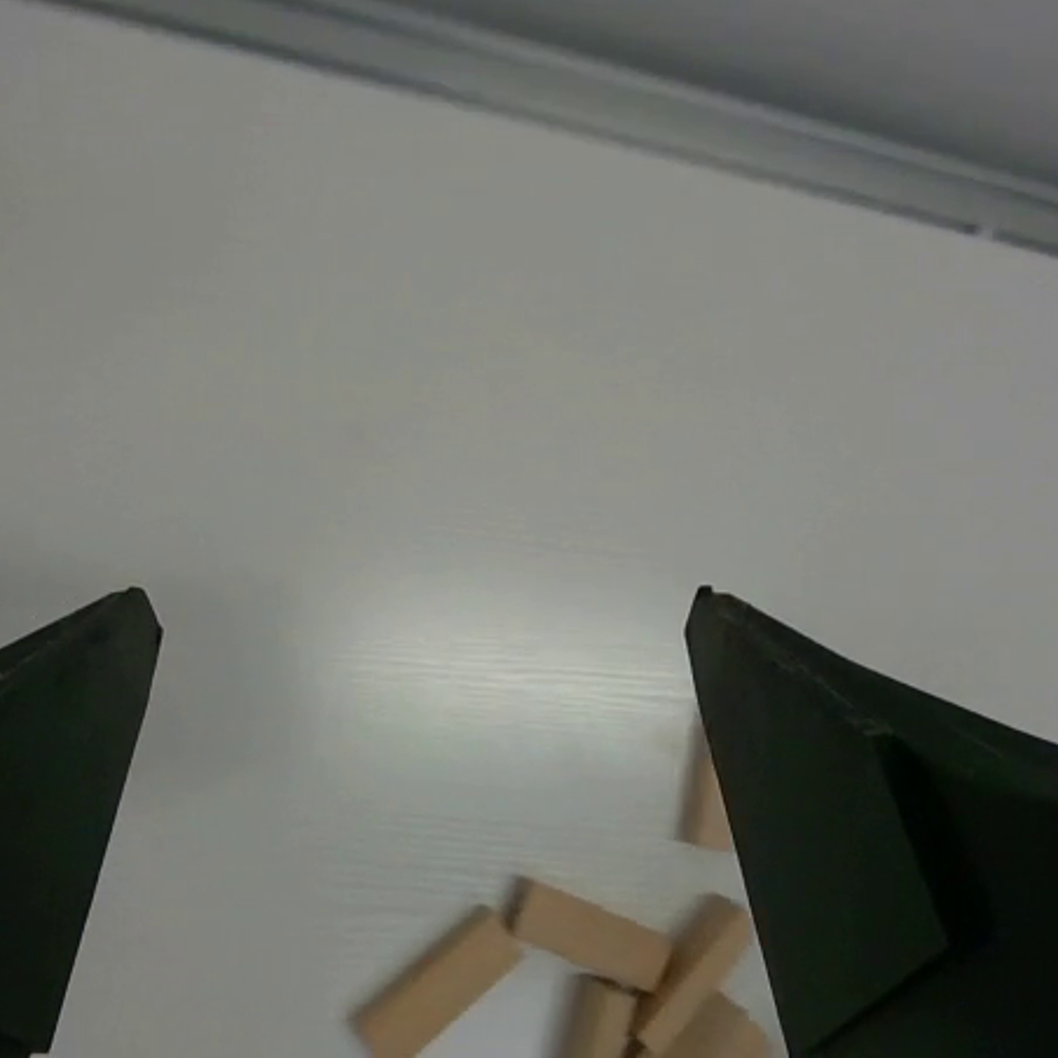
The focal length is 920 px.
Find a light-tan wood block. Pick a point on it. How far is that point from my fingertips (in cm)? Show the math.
Where the fingertips would meet: at (416, 611), depth ~ 14.9 cm
Light-tan wood block: at (602, 942), depth ~ 41.3 cm
Forward = object depth - fingertip depth = 41.3 - 14.9 = 26.4 cm
Right of the fingertips ~ 7.2 cm
Down from the fingertips ~ 18.3 cm
Straight-line distance = sqrt(forward**2 + right**2 + down**2) = sqrt(26.4**2 + 7.2**2 + 18.3**2) = 32.9 cm
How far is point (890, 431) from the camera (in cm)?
51.4
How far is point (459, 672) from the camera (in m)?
0.430
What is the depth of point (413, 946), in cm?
40.5
